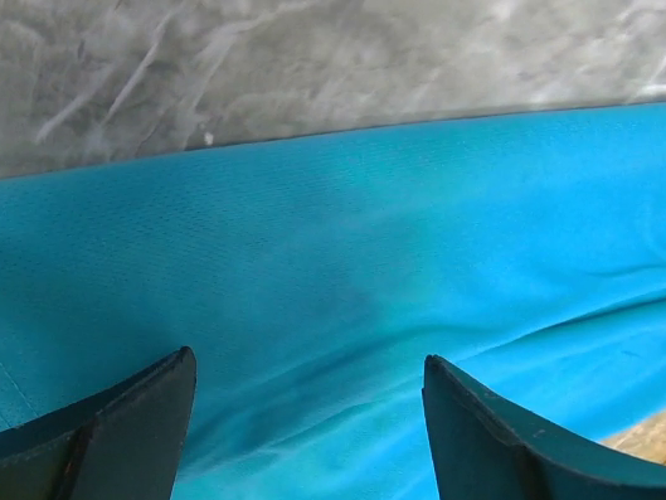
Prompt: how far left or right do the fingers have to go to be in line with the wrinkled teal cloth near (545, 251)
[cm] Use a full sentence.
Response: The side offset from the fingertips to the wrinkled teal cloth near (545, 251) works out to 9.4 cm right.

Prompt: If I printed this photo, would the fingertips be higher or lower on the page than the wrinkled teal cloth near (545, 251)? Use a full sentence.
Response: In the photo, the fingertips appear lower than the wrinkled teal cloth near (545, 251).

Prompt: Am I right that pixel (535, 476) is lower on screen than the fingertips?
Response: Yes.

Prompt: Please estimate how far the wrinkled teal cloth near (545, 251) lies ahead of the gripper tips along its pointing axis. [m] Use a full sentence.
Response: The approach-axis offset between the TCP and the wrinkled teal cloth near (545, 251) is 0.064 m.

